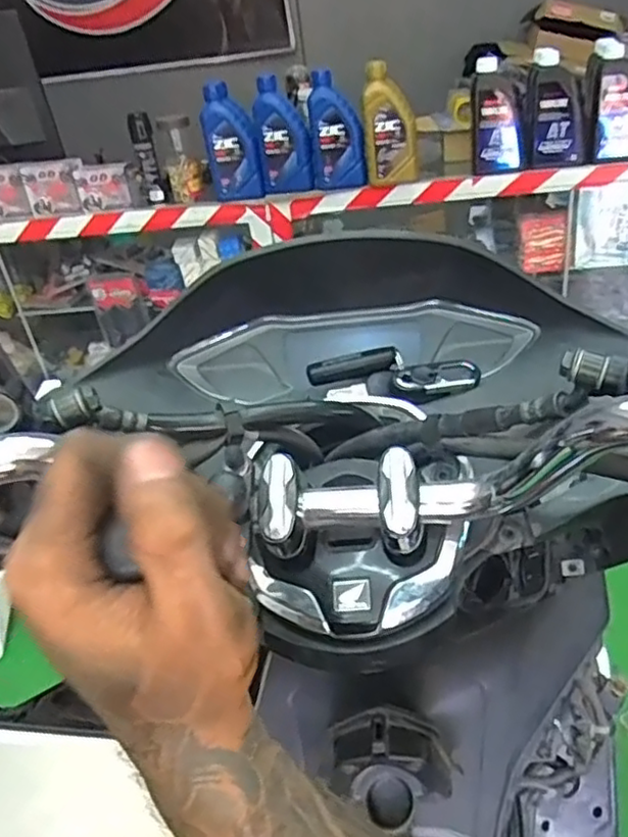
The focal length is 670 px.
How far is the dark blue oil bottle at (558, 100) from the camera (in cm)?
143.8
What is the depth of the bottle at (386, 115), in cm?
145.5
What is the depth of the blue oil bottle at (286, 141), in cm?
149.2
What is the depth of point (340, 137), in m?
1.440
